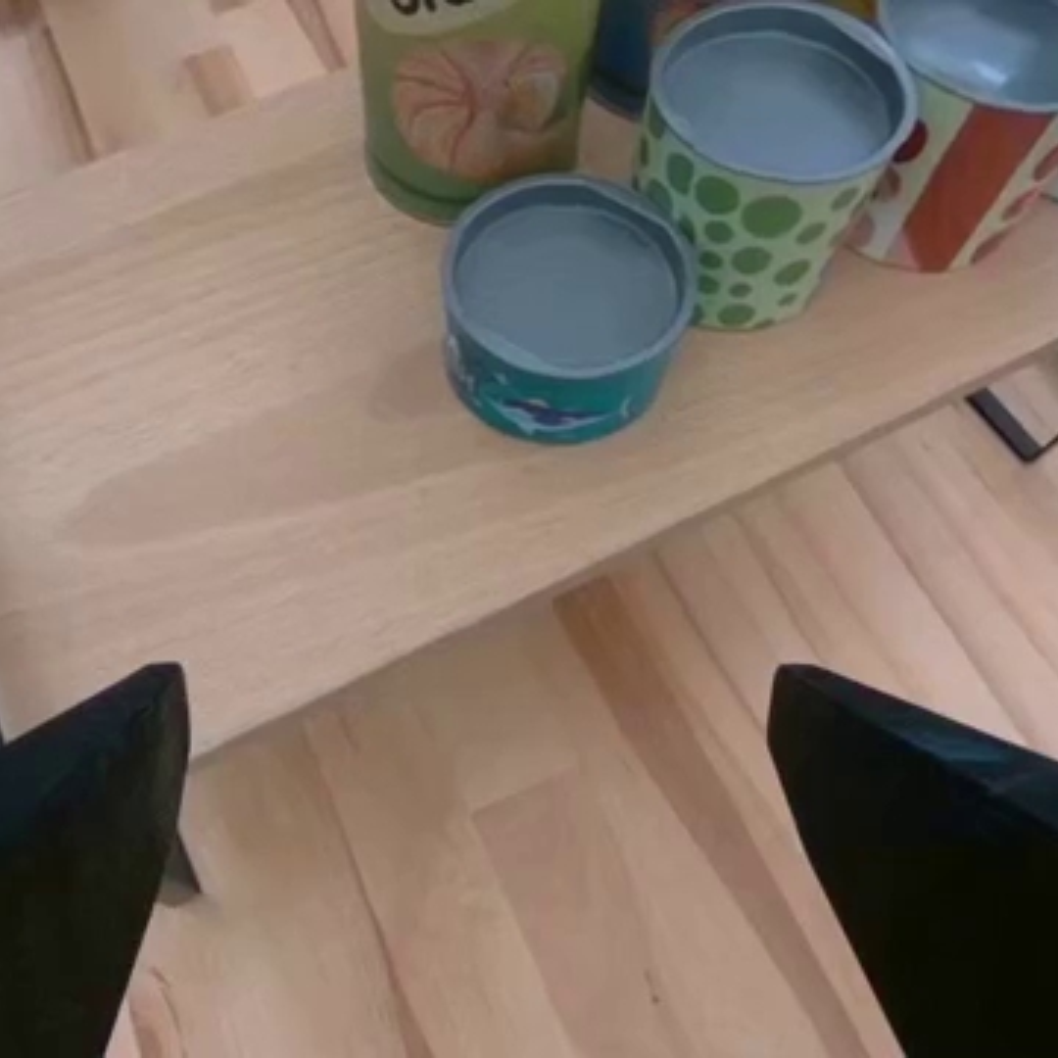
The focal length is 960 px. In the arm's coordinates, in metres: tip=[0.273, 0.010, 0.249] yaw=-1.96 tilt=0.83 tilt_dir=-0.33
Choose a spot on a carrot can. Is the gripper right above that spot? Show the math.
Carrot can: pixel (474, 63)
Going straight down, the gripper lands at: (473, 916)
Error right in the image: about 0.004 m
Error up in the image: about 0.179 m
Image right, in the arm's axes = (cos(yaw), sin(yaw)) = (cos(-1.96), sin(-1.96)) = (-0.379, -0.925)
Image up, in the arm's axes = (-sin(yaw), cos(yaw)) = (0.925, -0.379)
Move = error right * image right + error up * image up = 0.004 * (-0.379, -0.925) + 0.179 * (0.925, -0.379) = (0.164, -0.072) m
New position = tip + move = (0.273, 0.010) + (0.164, -0.072) = (0.437, -0.062) m
Length of the move = sqrt(0.164^2 + (-0.072)^2) = 0.179 m
Lined up (within 0.02 m)? 0.179 >= 0.02, so no
